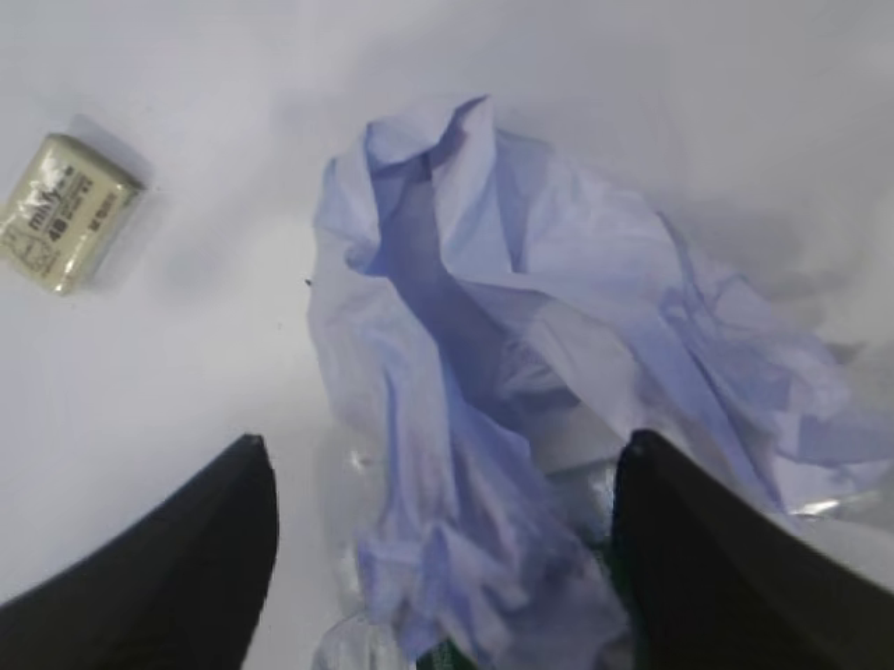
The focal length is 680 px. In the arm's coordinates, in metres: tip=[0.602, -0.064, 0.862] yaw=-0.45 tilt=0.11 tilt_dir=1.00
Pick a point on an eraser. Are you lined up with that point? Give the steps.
Eraser: at (66, 205)
Where the gripper would land: (442, 450)
Gap right in the image ≈ -0.087 m
Gap up in the image ≈ 0.032 m
Image right, in the arm's axes = (cos(yaw), sin(yaw)) = (cos(-0.45), sin(-0.45)) = (0.900, -0.435)
Image up, in the arm's axes = (-sin(yaw), cos(yaw)) = (0.435, 0.900)
Move = gap right × image right + gap up × image up = -0.087 × (0.900, -0.435) + 0.032 × (0.435, 0.900) = (-0.064, 0.067) m
New position = tip + move = (0.602, -0.064) + (-0.064, 0.067) = (0.538, 0.003) m
Length of the move = √((-0.064)² + 0.067²) = 0.093 m
Lined up (within 0.02 m)? 0.093 ≥ 0.02, so no
